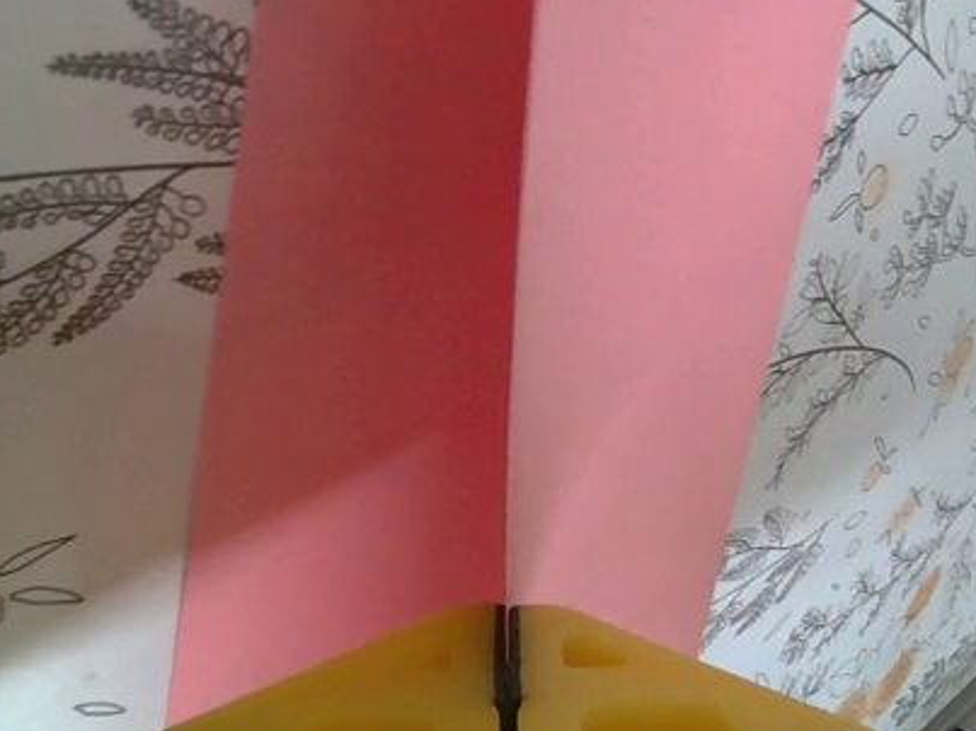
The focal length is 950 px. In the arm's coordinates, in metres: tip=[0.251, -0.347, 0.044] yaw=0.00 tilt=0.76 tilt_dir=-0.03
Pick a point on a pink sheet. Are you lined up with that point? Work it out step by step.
Pink sheet: pixel (478, 398)
Spot straight below the gripper: (350, 521)
Offset right in the picture ≈ 0.019 m
Offset up in the picture ≈ 0.009 m
Picture right, in the arm's axes = (cos(yaw), sin(yaw)) = (cos(0.00), sin(0.00)) = (1.000, 0.000)
Picture up, in the arm's axes = (-sin(yaw), cos(yaw)) = (0.000, 1.000)
Move = offset right × picture right + offset up × picture up = 0.019 × (1.000, 0.000) + 0.009 × (0.000, 1.000) = (0.019, 0.009) m
Goal = tip + move = (0.251, -0.347) + (0.019, 0.009) = (0.270, -0.338) m
Distance to move = √(0.019² + 0.009²) = 0.021 m
Lined up (within 0.02 m)? 0.021 ≥ 0.02, so no
